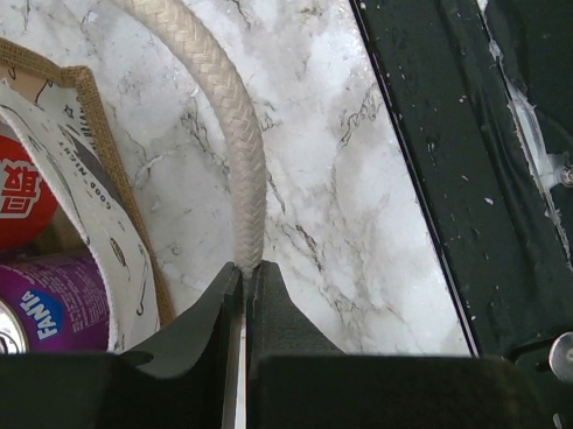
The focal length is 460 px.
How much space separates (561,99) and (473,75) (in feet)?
0.162

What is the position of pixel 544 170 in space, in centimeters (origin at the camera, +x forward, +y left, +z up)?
(25.8, -14.4, 2.4)

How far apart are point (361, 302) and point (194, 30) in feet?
0.674

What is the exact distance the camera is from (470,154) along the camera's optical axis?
264mm

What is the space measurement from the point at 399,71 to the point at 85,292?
0.677ft

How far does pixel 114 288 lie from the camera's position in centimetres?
14.8

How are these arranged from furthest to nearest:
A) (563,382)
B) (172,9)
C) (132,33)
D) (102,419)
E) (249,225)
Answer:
(132,33) > (563,382) > (249,225) > (172,9) > (102,419)

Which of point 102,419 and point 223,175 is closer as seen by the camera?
point 102,419

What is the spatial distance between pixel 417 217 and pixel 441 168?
0.031 metres

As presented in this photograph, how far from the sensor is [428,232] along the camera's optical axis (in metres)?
0.267

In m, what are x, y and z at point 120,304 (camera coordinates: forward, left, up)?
(0.150, 0.055, -0.030)

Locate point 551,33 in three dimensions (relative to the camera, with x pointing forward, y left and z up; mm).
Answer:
(257, -147, 101)

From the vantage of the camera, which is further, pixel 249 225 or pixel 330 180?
pixel 330 180

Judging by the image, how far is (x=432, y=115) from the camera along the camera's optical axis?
0.266 m

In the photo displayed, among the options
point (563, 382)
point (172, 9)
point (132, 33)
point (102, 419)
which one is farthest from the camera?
point (132, 33)

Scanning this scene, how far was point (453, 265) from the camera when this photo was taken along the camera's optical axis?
0.872 ft

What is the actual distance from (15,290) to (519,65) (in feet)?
0.906

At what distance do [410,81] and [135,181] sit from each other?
17.5 cm

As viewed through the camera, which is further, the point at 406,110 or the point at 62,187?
the point at 406,110

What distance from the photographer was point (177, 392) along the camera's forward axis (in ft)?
0.137

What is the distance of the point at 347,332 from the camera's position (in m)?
0.271

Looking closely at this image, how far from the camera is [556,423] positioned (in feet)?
0.844

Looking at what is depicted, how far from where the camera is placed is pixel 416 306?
0.878ft
